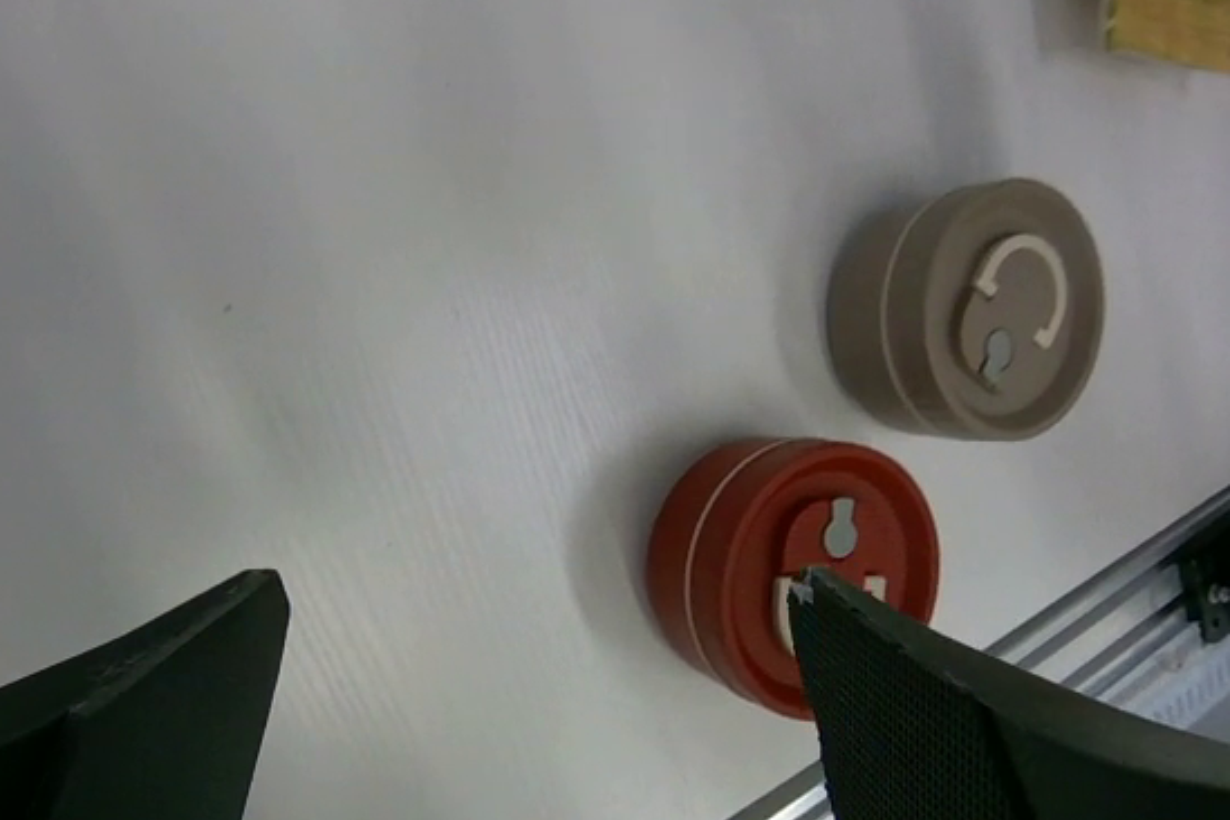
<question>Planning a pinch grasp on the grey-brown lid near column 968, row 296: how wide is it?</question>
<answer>12.8 centimetres</answer>
